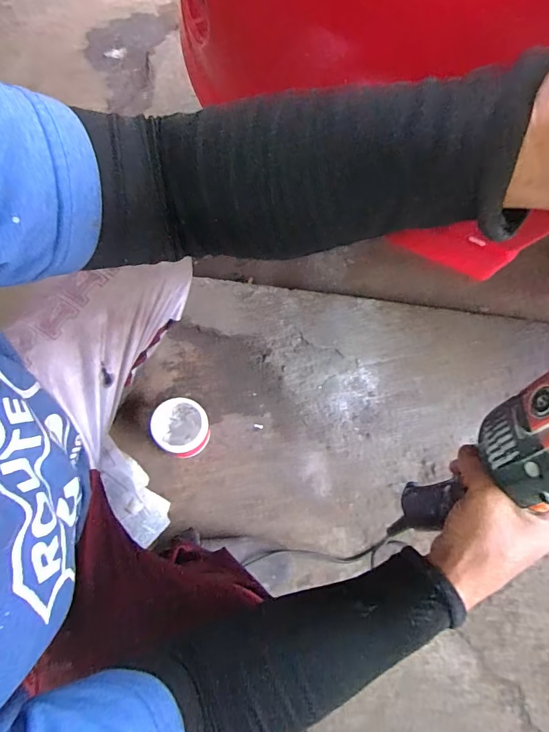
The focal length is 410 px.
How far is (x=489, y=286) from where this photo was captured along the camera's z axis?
3.951 feet

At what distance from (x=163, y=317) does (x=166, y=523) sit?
312 mm

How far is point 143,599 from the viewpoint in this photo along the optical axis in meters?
0.435

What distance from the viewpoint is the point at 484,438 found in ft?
1.033

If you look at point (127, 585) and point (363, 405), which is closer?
point (127, 585)

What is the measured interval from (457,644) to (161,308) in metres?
0.788

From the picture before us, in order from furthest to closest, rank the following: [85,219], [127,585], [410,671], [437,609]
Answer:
1. [410,671]
2. [127,585]
3. [437,609]
4. [85,219]

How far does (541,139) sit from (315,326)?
0.828 m

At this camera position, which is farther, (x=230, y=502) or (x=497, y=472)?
(x=230, y=502)

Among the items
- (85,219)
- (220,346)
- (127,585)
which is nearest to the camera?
(85,219)

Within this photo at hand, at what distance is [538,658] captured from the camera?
0.747 m

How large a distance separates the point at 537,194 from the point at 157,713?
1.112 ft

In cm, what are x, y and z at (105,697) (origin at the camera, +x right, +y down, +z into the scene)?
(-10.1, 19.7, 24.2)

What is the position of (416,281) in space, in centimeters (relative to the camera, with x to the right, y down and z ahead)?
(41.2, -24.7, 118.2)

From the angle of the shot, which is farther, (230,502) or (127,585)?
(230,502)

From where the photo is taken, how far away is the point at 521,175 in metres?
0.148

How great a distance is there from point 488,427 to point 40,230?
0.325 m

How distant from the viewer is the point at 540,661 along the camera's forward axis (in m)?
0.745

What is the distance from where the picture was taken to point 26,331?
492mm

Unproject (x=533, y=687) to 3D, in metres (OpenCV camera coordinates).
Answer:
(0.466, 0.577, 0.730)

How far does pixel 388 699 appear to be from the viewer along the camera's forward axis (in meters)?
0.711

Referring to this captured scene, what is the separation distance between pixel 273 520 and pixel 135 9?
1.726 m

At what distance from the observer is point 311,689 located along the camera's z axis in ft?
0.947
